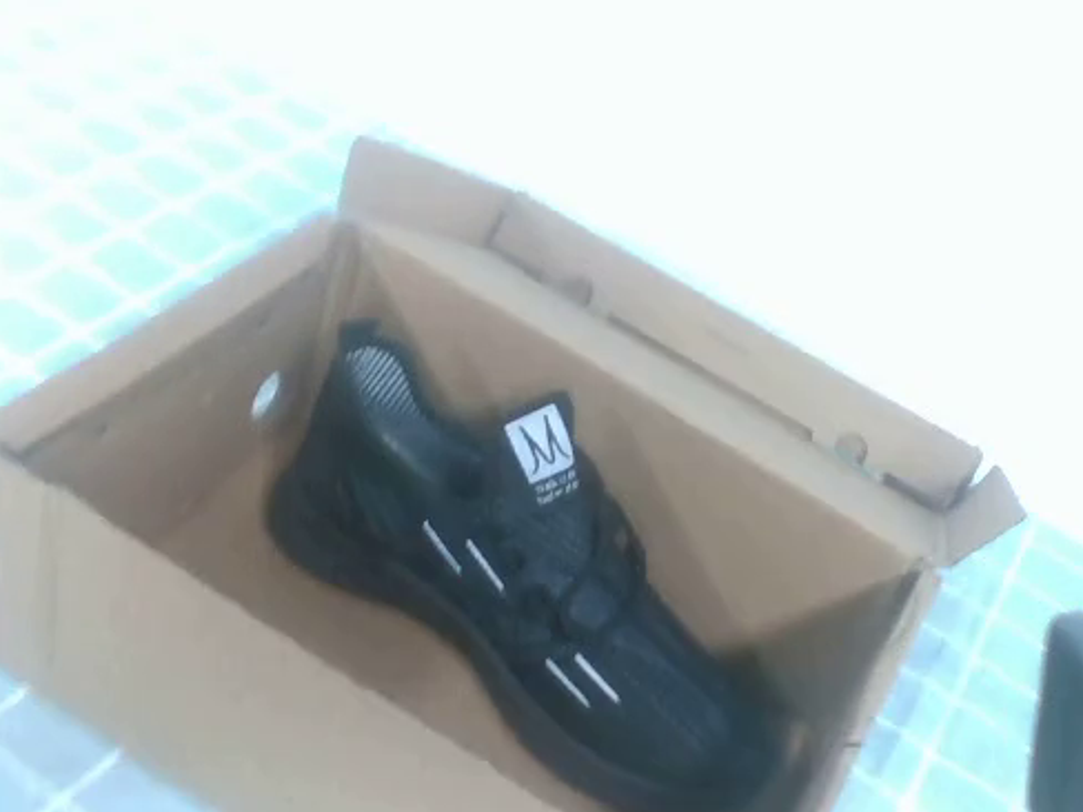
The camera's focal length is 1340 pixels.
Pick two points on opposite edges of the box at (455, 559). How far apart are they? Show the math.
Physical size ≈ 33.8 cm
Opposite edges: (99, 353), (840, 783)
Size in the image = sqrt((840 - 99)^2 + (783 - 353)^2) = 857 px
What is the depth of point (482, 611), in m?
0.583
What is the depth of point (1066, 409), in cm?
77.0
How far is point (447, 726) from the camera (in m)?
0.595
